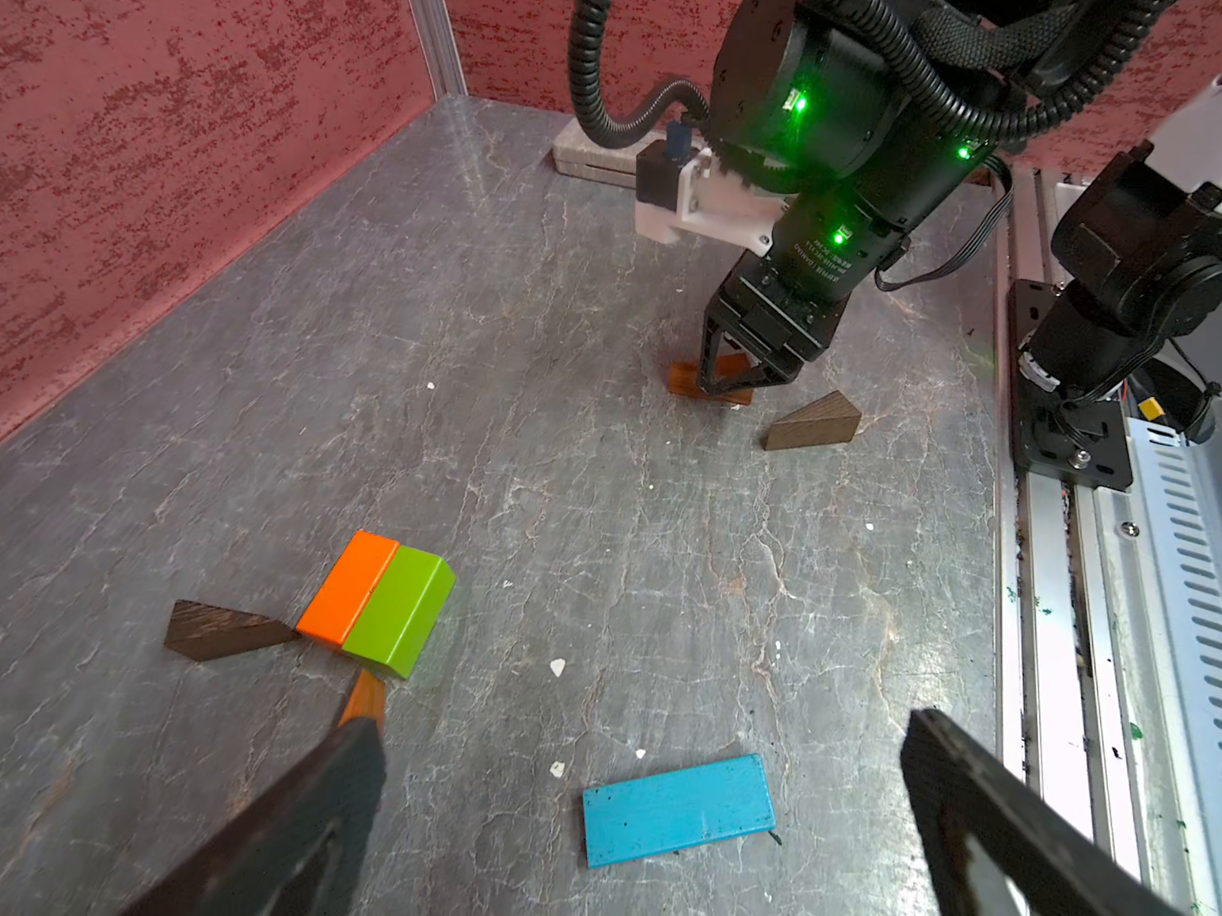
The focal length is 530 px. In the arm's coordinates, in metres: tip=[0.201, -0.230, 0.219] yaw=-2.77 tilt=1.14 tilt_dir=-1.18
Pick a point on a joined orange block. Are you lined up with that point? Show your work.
Joined orange block: at (334, 610)
Spot straight below the gripper: (657, 834)
Error right in the image ≈ -0.179 m
Error up in the image ≈ 0.097 m
Image right, in the arm's axes = (cos(yaw), sin(yaw)) = (cos(-2.77), sin(-2.77)) = (-0.932, -0.363)
Image up, in the arm's axes = (-sin(yaw), cos(yaw)) = (0.363, -0.932)
Move = error right · image right + error up · image up = -0.179 · (-0.932, -0.363) + 0.097 · (0.363, -0.932) = (0.202, -0.025) m
Target = tip + move = (0.201, -0.230) + (0.202, -0.025) = (0.403, -0.255) m
Distance to move = √(0.202² + (-0.025)²) = 0.204 m
Lined up (within 0.02 m)? 0.204 ≥ 0.02, so no
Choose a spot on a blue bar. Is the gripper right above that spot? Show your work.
Blue bar: at (698, 805)
Spot straight below the gripper: (657, 834)
Error right in the image ≈ 0.020 m
Error up in the image ≈ 0.010 m
Image right, in the arm's axes = (cos(yaw), sin(yaw)) = (cos(-2.77), sin(-2.77)) = (-0.932, -0.363)
Image up, in the arm's axes = (-sin(yaw), cos(yaw)) = (0.363, -0.932)
Move = error right · image right + error up · image up = 0.020 · (-0.932, -0.363) + 0.010 · (0.363, -0.932) = (-0.015, -0.017) m
Target = tip + move = (0.201, -0.230) + (-0.015, -0.017) = (0.186, -0.247) m
Distance to move = √((-0.015)² + (-0.017)²) = 0.023 m
Lined up (within 0.02 m)? 0.023 ≥ 0.02, so no
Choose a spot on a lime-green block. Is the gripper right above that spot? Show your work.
Lime-green block: at (397, 617)
Spot straight below the gripper: (657, 834)
Error right in the image ≈ -0.142 m
Error up in the image ≈ 0.093 m
Image right, in the arm's axes = (cos(yaw), sin(yaw)) = (cos(-2.77), sin(-2.77)) = (-0.932, -0.363)
Image up, in the arm's axes = (-sin(yaw), cos(yaw)) = (0.363, -0.932)
Move = error right · image right + error up · image up = -0.142 · (-0.932, -0.363) + 0.093 · (0.363, -0.932) = (0.166, -0.035) m
Target = tip + move = (0.201, -0.230) + (0.166, -0.035) = (0.367, -0.265) m
Distance to move = √(0.166² + (-0.035)²) = 0.170 m
Lined up (within 0.02 m)? 0.170 ≥ 0.02, so no
